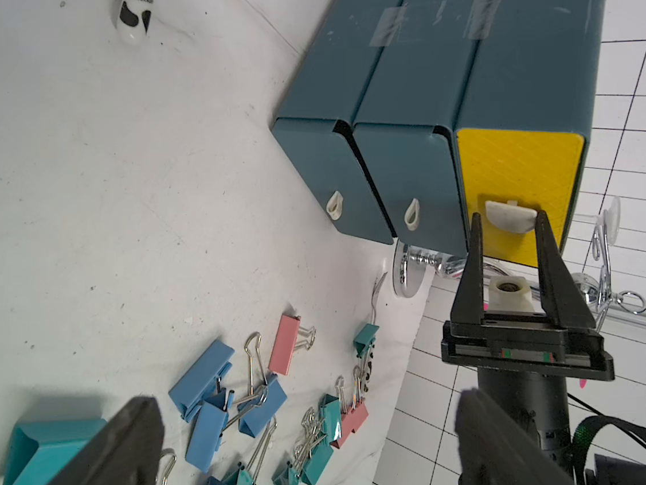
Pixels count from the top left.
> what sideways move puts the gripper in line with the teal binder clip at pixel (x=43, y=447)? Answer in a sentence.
Centering the tool tip on the teal binder clip at pixel (x=43, y=447) calls for a sideways translation of 12.3 centimetres left.
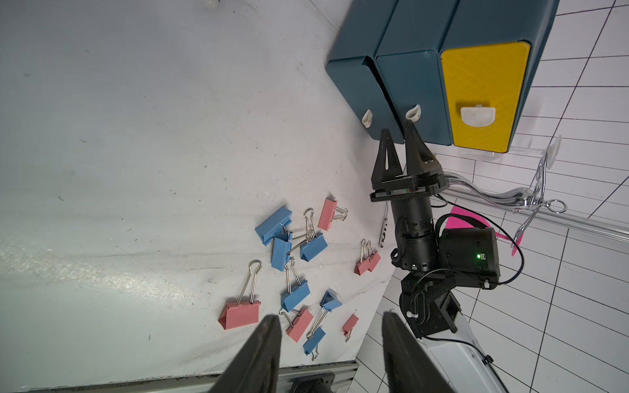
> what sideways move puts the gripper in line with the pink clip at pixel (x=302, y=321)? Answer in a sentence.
Centering the tool tip on the pink clip at pixel (x=302, y=321) calls for a sideways translation of 4.2 centimetres left.
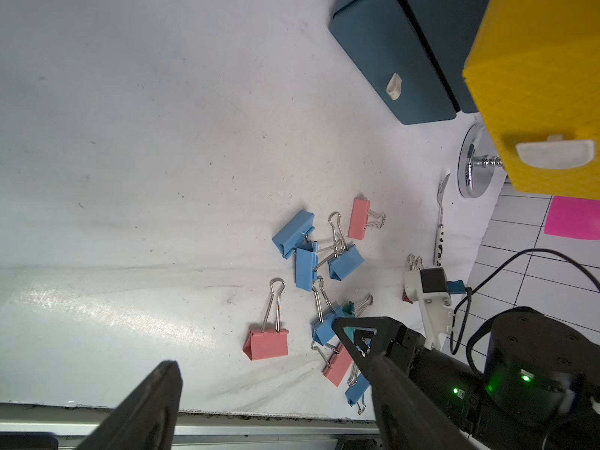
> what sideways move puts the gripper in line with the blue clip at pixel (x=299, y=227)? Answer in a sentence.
Centering the tool tip on the blue clip at pixel (x=299, y=227) calls for a sideways translation of 3.5 centimetres right.
